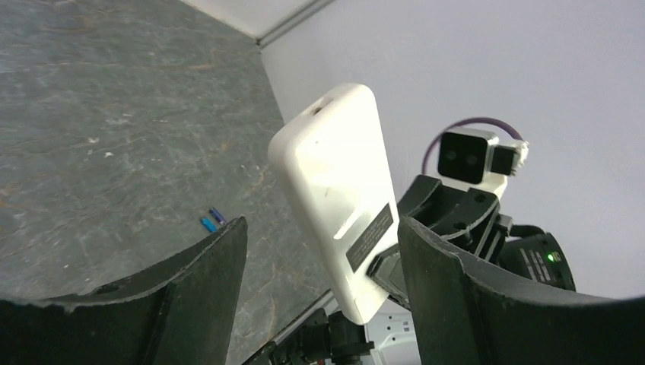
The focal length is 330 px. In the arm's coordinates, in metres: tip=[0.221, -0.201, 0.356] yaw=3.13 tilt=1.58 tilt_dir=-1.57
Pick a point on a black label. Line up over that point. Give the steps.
Black label: at (370, 237)
Spot straight below the gripper: (322, 225)
Offset right in the image ≈ 0.026 m
Offset up in the image ≈ 0.002 m
Image right, in the arm's axes = (cos(yaw), sin(yaw)) = (cos(3.13), sin(3.13)) = (-1.000, 0.012)
Image up, in the arm's axes = (-sin(yaw), cos(yaw)) = (-0.012, -1.000)
Move = offset right · image right + offset up · image up = 0.026 · (-1.000, 0.012) + 0.002 · (-0.012, -1.000) = (-0.026, -0.002) m
Goal = tip + move = (0.221, -0.201) + (-0.026, -0.002) = (0.195, -0.203) m
Distance to move = √((-0.026)² + (-0.002)²) = 0.026 m
Lined up to begin with (within 0.02 m)? 0.026 ≥ 0.02, so no
